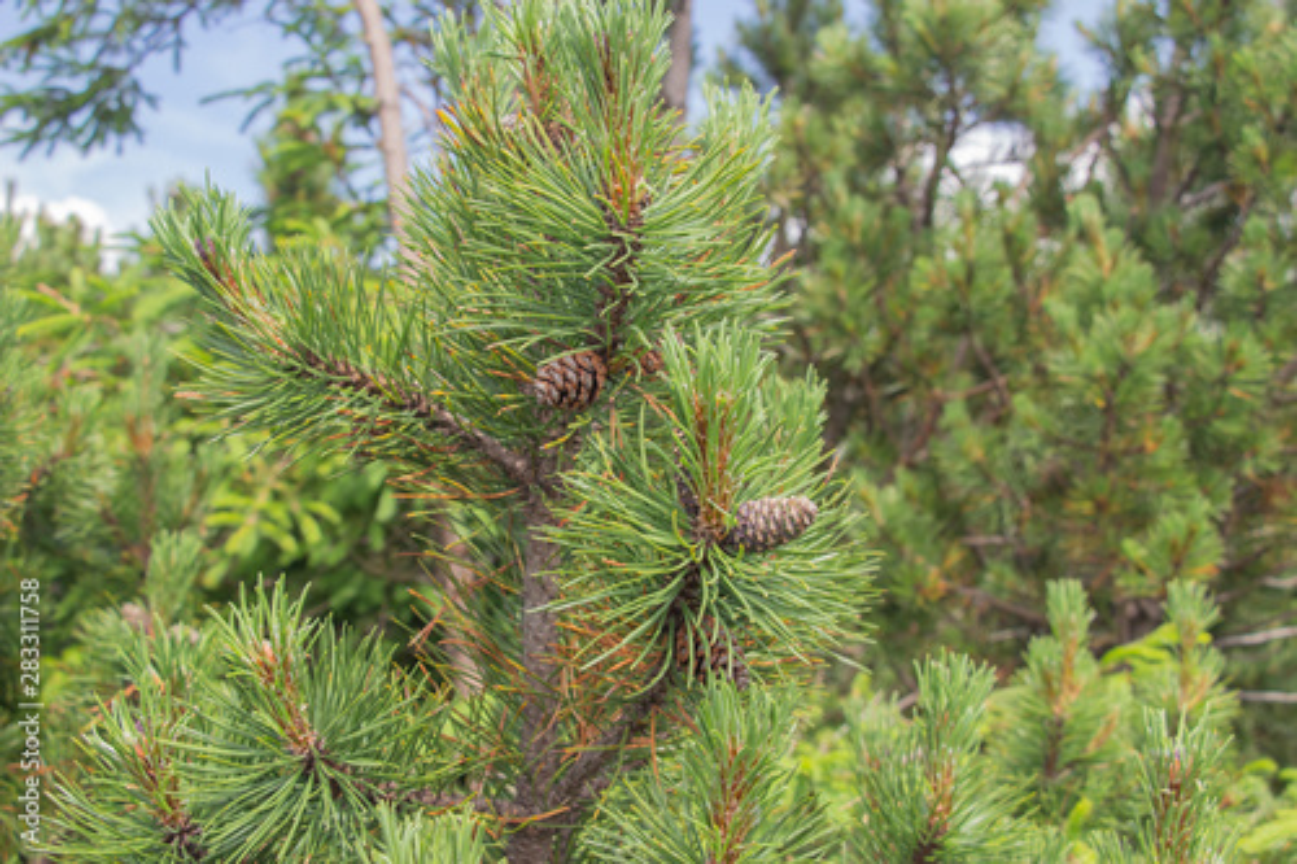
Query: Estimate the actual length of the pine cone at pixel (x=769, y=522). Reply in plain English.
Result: The longest visible dimension of the pine cone at pixel (x=769, y=522) is 4.0 centimeters.
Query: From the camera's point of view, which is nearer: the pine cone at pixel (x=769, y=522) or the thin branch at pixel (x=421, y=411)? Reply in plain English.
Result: Comparing the pine cone at pixel (x=769, y=522) with the thin branch at pixel (x=421, y=411), the nearer to the camera is the pine cone.
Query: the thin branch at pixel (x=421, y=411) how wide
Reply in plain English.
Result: A gripper closing on the thin branch at pixel (x=421, y=411) needs an opening of about 1.0 centimeters.
